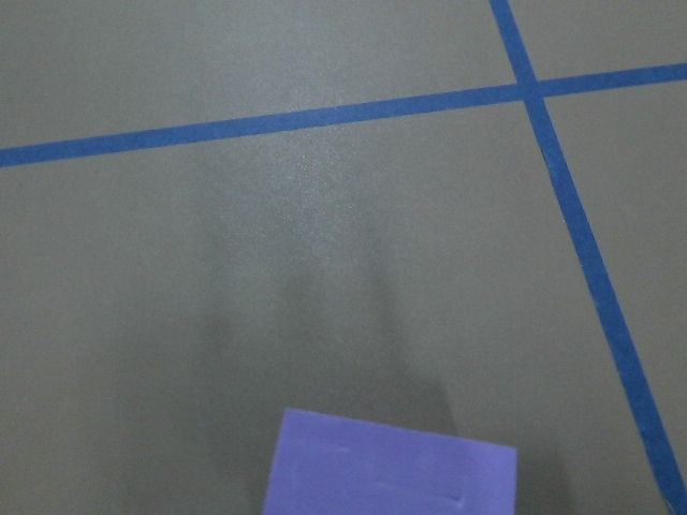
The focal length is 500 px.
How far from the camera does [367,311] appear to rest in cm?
20.1

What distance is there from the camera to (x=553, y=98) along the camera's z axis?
0.24m

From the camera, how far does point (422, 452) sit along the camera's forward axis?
0.13 m

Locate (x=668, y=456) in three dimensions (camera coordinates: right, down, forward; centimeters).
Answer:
(12.0, 7.4, 18.2)

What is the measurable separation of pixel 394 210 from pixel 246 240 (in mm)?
66

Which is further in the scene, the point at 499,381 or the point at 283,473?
the point at 499,381

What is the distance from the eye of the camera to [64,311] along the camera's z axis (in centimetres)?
20.0

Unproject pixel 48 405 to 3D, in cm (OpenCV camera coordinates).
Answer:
(-11.2, 5.7, 18.7)

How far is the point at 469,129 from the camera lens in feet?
0.76

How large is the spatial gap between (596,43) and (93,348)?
0.906 ft

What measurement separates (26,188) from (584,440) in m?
0.25

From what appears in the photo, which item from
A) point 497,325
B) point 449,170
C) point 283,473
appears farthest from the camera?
point 449,170

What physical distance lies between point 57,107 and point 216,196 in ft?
0.31

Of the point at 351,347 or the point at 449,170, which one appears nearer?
the point at 351,347

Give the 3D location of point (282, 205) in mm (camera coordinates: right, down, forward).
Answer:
(-27, -22, 218)

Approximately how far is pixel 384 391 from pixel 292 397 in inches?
1.39

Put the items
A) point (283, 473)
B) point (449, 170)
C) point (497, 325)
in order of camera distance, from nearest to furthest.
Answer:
point (283, 473) < point (497, 325) < point (449, 170)

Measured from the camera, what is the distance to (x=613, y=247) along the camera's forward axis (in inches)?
8.35

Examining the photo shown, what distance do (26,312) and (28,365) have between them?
0.02 metres

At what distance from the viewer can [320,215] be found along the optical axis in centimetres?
21.6

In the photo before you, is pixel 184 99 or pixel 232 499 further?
pixel 184 99

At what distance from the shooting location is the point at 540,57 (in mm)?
249

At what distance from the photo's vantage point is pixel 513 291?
20.4cm
